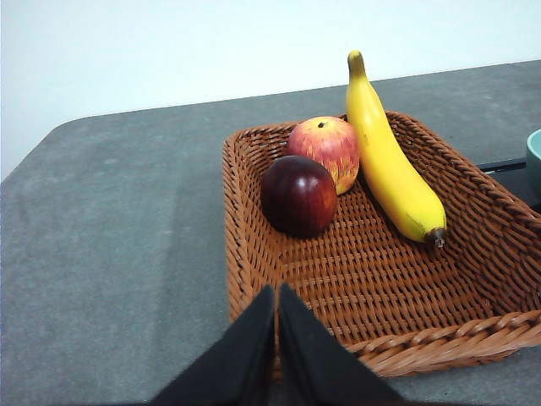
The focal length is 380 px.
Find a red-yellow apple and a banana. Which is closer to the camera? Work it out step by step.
Red-yellow apple: at (325, 139), depth ≈ 33.8 cm
Banana: at (407, 198), depth ≈ 29.9 cm
Comparison: 29.9 < 33.8
Closer to the camera: banana
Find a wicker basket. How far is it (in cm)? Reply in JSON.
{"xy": [412, 306], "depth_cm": 25.6}
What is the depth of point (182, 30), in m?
0.629
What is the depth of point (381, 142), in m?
0.352
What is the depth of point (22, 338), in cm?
26.8
